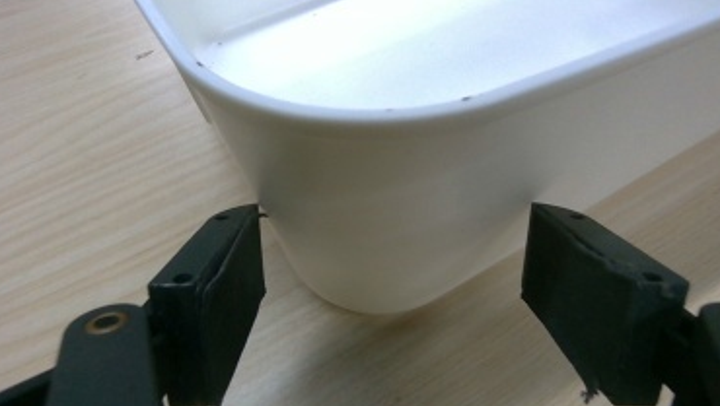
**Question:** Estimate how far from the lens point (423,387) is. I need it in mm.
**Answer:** about 125mm

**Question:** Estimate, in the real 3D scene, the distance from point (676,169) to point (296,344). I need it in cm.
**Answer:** about 15.7cm

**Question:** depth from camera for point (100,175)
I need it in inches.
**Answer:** about 7.0in

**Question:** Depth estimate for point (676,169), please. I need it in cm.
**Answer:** about 16.3cm

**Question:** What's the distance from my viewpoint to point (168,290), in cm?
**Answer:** about 6.5cm

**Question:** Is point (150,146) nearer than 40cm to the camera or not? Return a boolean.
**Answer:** true

